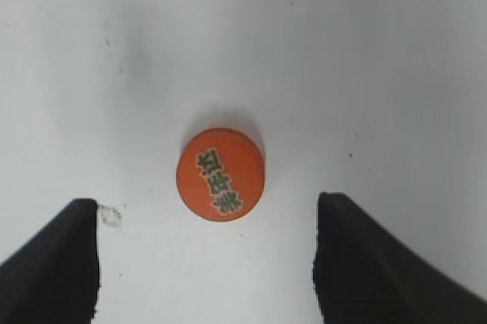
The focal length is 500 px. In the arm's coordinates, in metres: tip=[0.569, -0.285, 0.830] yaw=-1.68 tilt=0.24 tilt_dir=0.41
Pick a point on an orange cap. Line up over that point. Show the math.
Orange cap: at (221, 172)
Going straight down, the gripper lands at: (220, 188)
Offset right in the picture ≈ 0.000 m
Offset up in the picture ≈ 0.005 m
Picture right, in the arm's axes = (cos(yaw), sin(yaw)) = (cos(-1.68), sin(-1.68)) = (-0.109, -0.994)
Picture up, in the arm's axes = (-sin(yaw), cos(yaw)) = (0.994, -0.109)
Move = offset right * picture right + offset up * picture up = 0.000 * (-0.109, -0.994) + 0.005 * (0.994, -0.109) = (0.005, -0.001) m
New position = tip + move = (0.569, -0.285) + (0.005, -0.001) = (0.574, -0.286) m
Length of the move = sqrt(0.005^2 + (-0.001)^2) = 0.005 m
Lined up before the move (within 0.02 m)? 0.005 < 0.02, so yes
